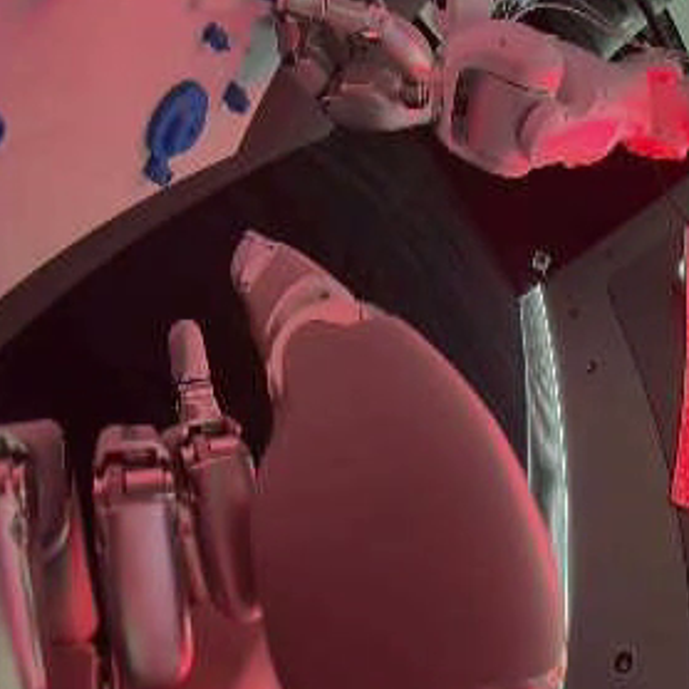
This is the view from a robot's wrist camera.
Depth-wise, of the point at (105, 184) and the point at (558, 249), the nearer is the point at (105, 184).
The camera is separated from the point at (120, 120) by 0.18 meters.
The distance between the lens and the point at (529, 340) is 2.22 meters.
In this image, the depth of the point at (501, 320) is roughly 2.08 meters.
